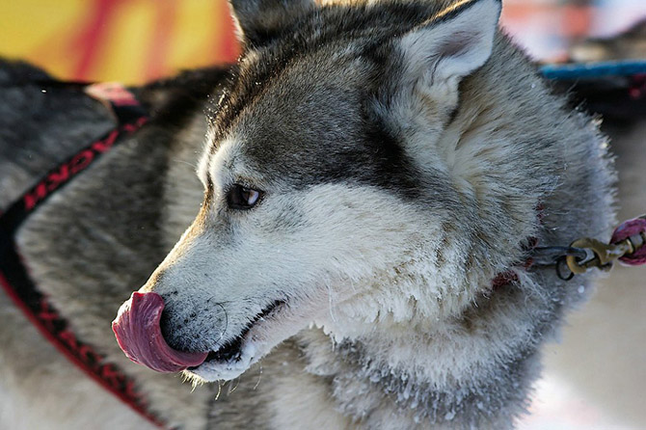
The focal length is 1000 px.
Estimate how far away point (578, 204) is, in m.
0.72
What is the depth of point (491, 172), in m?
0.65
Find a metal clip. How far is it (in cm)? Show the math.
Pixel: (598, 254)
Endpoints: (566, 261), (640, 244)
Size in the image = √((640 − 566)² + (261 − 244)²) = 76 px
Real size ≈ 5.2 cm
Depth = focal length × real size ÷ size in the image = 1000 × 5.2 ÷ 76 = 68.4 cm
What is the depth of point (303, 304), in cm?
64.8
